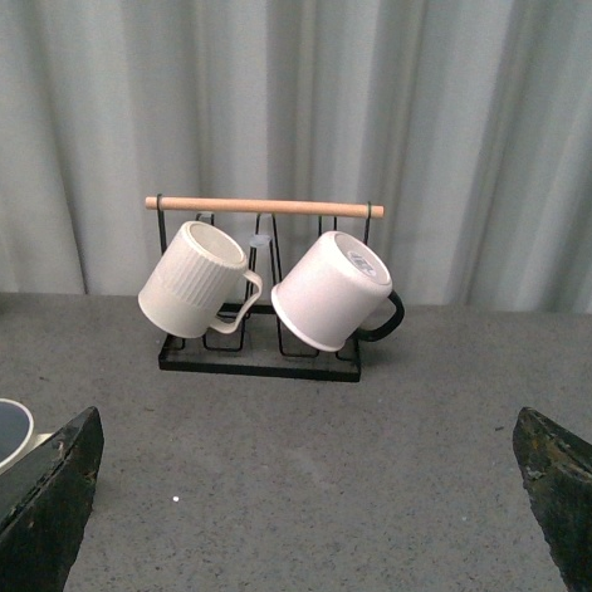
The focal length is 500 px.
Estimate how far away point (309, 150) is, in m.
0.643
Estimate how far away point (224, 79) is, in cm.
57.8
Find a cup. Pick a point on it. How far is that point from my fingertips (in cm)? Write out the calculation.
Where the fingertips would meet: pixel (296, 420), depth ≈ 10.0 cm
Cup: pixel (204, 263), depth ≈ 47.8 cm
Ahead = object depth - fingertip depth = 47.8 - 10.0 = 37.8 cm
Right of the fingertips ≈ -5.8 cm
Down from the fingertips ≈ -6.5 cm
Straight-line distance = sqrt(ahead^2 + right^2 + down^2) = sqrt(37.8^2 + (-5.8)^2 + (-6.5)^2) = 38.8 cm
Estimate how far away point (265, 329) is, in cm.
63.5
